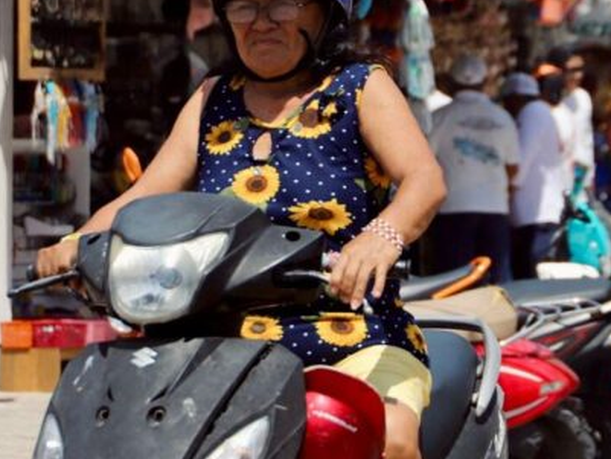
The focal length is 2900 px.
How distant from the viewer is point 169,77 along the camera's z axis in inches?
657

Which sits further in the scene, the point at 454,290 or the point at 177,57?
the point at 177,57

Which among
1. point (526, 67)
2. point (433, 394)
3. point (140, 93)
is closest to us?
point (433, 394)

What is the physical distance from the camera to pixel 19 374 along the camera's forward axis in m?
14.8

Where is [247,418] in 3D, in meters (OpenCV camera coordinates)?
(-0.10, 0.34, 5.23)

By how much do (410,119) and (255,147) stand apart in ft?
1.09

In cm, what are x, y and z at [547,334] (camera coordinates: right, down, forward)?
(98, 42, 1171)

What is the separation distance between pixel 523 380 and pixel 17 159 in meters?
5.96

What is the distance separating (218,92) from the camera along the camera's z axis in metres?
6.25

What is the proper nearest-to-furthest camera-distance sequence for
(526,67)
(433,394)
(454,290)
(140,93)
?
1. (433,394)
2. (454,290)
3. (140,93)
4. (526,67)

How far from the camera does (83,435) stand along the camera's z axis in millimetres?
5239

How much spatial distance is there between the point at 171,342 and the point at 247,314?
0.34 metres

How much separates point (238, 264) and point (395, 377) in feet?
2.18

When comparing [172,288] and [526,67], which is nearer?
[172,288]

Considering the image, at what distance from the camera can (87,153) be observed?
15.8 m

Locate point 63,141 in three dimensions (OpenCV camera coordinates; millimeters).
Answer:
(-1287, -469, 15400)

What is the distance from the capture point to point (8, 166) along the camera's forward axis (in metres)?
15.0

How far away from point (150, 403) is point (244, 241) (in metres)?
0.36

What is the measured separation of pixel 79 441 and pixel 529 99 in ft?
45.6

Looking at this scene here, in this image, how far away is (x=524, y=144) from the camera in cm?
1869

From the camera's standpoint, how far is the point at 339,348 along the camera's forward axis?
588 centimetres

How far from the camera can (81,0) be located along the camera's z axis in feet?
51.3

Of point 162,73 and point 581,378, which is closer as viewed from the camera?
point 581,378
